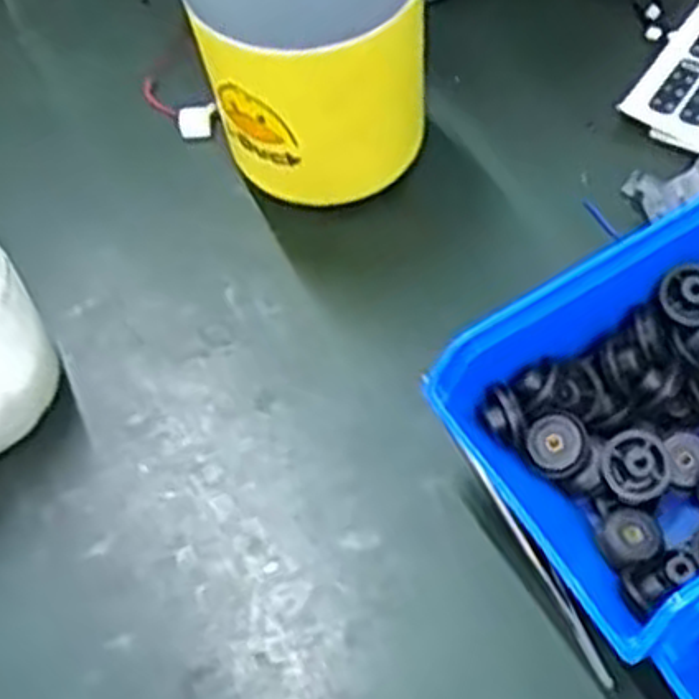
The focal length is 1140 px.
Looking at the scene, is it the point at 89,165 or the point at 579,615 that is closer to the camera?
the point at 579,615

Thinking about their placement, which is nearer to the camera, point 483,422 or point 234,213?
point 483,422

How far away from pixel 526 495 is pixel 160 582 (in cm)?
13.5

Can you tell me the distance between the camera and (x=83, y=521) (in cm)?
44.1

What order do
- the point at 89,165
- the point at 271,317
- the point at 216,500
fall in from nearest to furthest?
the point at 216,500 < the point at 271,317 < the point at 89,165

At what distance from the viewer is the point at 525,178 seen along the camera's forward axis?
50.9 cm

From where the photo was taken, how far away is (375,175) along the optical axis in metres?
0.496

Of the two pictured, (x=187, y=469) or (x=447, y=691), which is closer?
(x=447, y=691)

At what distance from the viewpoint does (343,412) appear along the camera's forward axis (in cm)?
45.3

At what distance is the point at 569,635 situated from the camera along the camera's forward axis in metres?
0.387

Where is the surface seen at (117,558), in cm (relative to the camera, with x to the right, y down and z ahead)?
(-8.3, 7.5, 43.0)

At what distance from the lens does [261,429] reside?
1.472 feet

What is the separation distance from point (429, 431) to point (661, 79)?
21.5 cm

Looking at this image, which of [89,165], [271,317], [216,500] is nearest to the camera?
[216,500]

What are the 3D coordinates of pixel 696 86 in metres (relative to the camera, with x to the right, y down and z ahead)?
(0.163, -0.124, 0.521)

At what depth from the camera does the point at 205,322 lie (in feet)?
1.580

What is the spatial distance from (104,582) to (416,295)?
17.1 centimetres

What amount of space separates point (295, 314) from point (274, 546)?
0.106 m

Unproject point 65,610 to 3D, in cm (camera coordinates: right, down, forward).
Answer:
(-9.9, 9.1, 41.8)

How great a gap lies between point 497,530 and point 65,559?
0.516 ft

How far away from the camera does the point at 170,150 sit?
548mm

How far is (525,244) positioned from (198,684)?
223 mm

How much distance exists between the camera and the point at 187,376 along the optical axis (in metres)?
0.467
